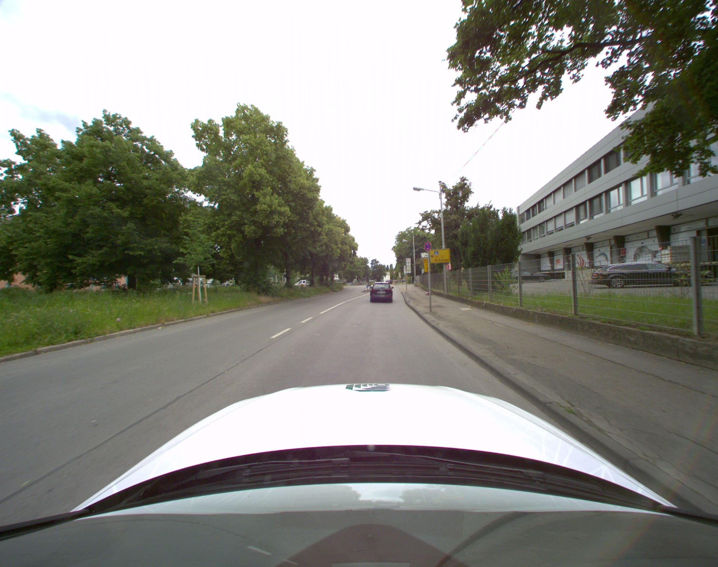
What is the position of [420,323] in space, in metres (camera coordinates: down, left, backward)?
(1.54, -2.11, -10.05)

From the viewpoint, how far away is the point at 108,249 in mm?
18111

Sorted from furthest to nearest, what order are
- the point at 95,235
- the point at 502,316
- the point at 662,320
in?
1. the point at 95,235
2. the point at 502,316
3. the point at 662,320

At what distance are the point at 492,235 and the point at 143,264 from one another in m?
24.5

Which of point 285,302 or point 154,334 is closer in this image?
point 154,334

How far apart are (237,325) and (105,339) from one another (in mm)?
3473

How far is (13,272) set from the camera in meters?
20.2

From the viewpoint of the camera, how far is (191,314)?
1152 cm

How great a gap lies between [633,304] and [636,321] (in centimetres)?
137

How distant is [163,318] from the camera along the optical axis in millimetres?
9958

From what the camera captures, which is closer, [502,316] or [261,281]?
[502,316]

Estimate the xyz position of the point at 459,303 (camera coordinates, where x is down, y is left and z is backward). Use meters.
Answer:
(1.19, -5.35, -15.05)

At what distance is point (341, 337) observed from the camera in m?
7.46

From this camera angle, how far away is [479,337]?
6.57 metres

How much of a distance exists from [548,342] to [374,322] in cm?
586

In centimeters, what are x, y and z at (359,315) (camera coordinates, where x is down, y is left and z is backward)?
(157, 22, -1288)

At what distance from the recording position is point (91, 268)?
17302mm

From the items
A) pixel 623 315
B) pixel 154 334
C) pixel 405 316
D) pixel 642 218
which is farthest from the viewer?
pixel 642 218

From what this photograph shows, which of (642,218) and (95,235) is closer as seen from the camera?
(95,235)

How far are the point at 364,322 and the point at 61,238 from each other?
2195cm

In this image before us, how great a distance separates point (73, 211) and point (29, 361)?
55.0 feet

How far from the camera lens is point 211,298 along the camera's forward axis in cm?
1668

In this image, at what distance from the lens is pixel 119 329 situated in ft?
26.8
